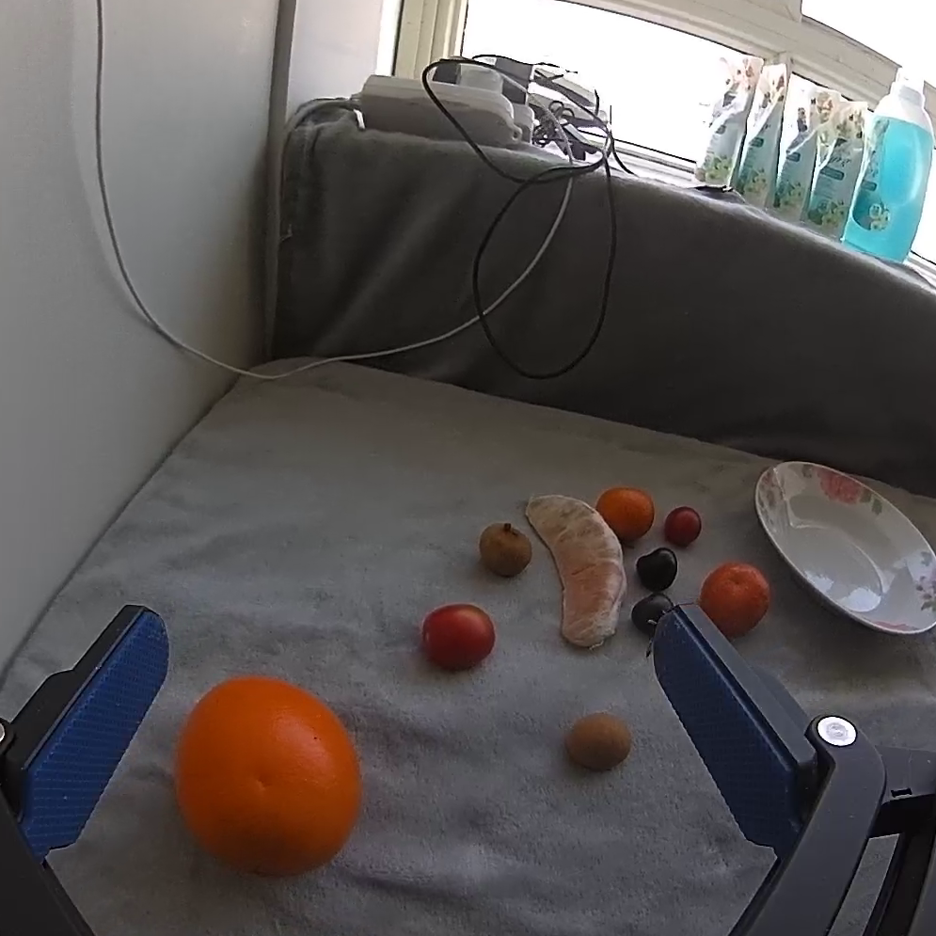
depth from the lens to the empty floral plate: 32.4 cm.
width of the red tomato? That'd be about 3.5 cm.
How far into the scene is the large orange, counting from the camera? The depth is 15.1 cm.
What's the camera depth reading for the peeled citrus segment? Looks like 31.0 cm.
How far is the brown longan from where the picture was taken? Depth: 21.2 cm.
